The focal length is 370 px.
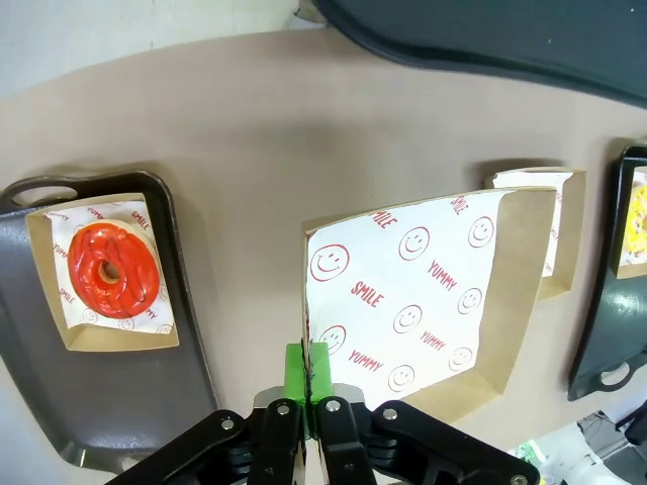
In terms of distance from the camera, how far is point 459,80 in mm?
300

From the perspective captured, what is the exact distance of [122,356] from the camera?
34.8 cm

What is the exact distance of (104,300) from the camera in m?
0.285

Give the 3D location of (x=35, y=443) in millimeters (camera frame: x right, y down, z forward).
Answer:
(-456, 311, 388)

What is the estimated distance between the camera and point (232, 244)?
0.326 m

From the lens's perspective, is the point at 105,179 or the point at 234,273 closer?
the point at 105,179

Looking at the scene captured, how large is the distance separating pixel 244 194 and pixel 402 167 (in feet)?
0.472

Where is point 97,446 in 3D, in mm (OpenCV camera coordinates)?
(-319, 282, 394)

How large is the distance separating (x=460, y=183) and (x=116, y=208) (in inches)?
12.25

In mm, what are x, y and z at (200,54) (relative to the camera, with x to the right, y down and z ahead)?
(-104, -164, 269)

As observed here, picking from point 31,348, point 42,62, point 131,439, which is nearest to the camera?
point 42,62

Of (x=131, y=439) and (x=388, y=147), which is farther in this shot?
(x=131, y=439)

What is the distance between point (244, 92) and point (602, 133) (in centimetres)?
40.2

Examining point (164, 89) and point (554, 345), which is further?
point (554, 345)

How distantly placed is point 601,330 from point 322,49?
20.68 inches

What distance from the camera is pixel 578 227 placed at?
344 millimetres

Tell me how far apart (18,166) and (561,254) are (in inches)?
23.82

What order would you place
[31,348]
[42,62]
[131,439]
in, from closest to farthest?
[42,62], [31,348], [131,439]

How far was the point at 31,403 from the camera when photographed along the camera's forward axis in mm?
342

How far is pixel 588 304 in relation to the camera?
410 millimetres

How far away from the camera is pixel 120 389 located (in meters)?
0.362

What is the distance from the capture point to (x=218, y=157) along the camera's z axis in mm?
300

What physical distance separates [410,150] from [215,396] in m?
0.324
